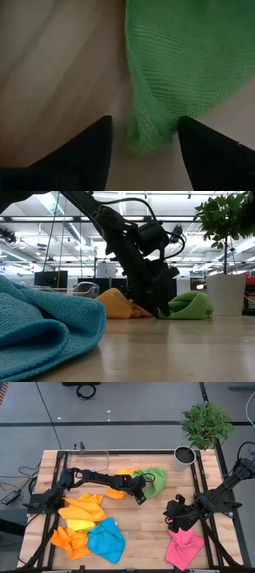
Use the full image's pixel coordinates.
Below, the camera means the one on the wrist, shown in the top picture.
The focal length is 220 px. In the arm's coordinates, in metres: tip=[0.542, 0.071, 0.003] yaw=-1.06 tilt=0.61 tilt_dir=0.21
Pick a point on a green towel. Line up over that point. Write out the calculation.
Green towel: at (216, 40)
Spot straight below the gripper: (149, 128)
Gap right in the image ≈ 0.036 m
Gap up in the image ≈ 0.046 m
Image right, in the arm's axes = (cos(yaw), sin(yaw)) = (cos(-1.06), sin(-1.06)) = (0.489, -0.872)
Image up, in the arm's axes = (-sin(yaw), cos(yaw)) = (0.872, 0.489)
Move = gap right * image right + gap up * image up = 0.036 * (0.489, -0.872) + 0.046 * (0.872, 0.489) = (0.058, -0.009) m
New position = tip + move = (0.542, 0.071) + (0.058, -0.009) = (0.600, 0.062) m
Distance to move = sqrt(0.058^2 + (-0.009)^2) = 0.059 m
Lined up to begin with (within 0.02 m)? 0.059 >= 0.02, so no
